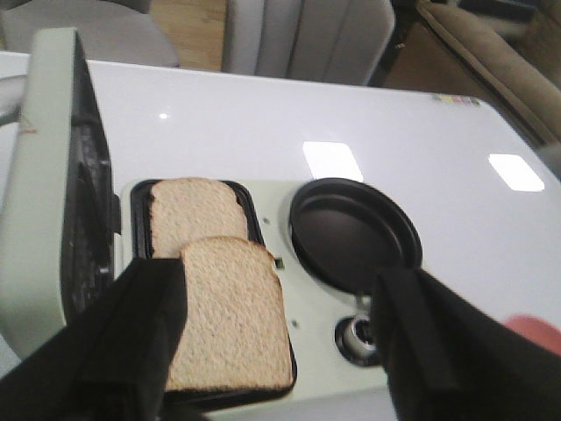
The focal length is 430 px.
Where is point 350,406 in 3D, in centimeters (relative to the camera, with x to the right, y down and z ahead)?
(7.0, 22.0, 44.2)

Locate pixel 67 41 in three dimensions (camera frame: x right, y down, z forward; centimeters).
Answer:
(-15.8, -11.0, 32.0)

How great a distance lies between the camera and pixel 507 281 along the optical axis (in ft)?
2.070

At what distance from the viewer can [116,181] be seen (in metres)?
0.550

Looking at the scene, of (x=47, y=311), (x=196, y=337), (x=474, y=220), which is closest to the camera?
(x=47, y=311)

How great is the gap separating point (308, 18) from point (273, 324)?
3.517 ft

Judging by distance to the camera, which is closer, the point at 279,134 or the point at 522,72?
the point at 279,134

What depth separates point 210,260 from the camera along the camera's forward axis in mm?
407

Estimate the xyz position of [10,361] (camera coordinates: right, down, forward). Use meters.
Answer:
(-0.239, 0.150, 0.380)

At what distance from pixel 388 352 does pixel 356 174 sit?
0.622 meters

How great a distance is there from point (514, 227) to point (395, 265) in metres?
0.334

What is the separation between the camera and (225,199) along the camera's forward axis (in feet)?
1.580

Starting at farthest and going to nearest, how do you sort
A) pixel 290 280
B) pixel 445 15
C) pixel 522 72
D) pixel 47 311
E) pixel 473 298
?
pixel 445 15
pixel 522 72
pixel 473 298
pixel 290 280
pixel 47 311

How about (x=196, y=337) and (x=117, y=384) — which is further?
(x=196, y=337)

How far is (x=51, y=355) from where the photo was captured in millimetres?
73

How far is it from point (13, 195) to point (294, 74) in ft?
4.028

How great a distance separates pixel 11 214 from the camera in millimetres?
212

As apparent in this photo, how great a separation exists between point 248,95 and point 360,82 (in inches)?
25.09

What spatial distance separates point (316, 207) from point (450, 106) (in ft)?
1.908

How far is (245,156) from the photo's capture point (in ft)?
2.150

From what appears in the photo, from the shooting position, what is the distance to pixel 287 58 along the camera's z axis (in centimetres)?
133.7

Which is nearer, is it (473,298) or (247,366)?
(247,366)

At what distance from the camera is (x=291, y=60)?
4.417 feet
